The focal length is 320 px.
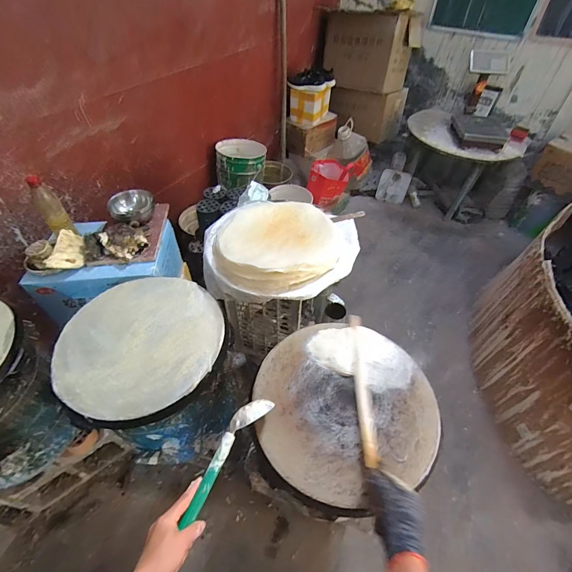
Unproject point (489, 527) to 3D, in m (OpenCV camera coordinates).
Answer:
(0.795, 0.944, 1.252)

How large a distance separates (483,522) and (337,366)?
44.93 inches

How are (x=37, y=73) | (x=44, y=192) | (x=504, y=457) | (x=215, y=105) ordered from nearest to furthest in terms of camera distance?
(x=44, y=192) < (x=37, y=73) < (x=504, y=457) < (x=215, y=105)

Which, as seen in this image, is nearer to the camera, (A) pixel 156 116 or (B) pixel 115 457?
(B) pixel 115 457

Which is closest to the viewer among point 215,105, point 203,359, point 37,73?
point 203,359

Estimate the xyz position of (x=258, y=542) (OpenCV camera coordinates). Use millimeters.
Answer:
(-101, 941, 1175)

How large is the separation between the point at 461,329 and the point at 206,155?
181.8 cm

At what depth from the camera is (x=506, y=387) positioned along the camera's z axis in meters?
1.43

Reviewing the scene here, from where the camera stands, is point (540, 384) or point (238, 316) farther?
point (540, 384)

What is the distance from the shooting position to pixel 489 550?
3.974ft

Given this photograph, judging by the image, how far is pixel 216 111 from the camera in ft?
6.32

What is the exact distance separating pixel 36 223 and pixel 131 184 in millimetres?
469

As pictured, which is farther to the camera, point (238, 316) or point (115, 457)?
point (115, 457)

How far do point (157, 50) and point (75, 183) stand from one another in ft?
2.31

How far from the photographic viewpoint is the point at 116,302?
2.730 ft

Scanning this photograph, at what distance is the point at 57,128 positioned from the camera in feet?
3.97

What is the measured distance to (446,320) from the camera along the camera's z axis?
1858mm

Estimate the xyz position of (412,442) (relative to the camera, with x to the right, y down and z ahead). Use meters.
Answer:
(0.247, 0.305, 0.626)

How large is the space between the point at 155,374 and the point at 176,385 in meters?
0.06

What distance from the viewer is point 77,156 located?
1.31 m

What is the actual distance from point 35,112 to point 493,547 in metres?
2.32

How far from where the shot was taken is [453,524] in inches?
49.82

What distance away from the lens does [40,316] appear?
4.759ft
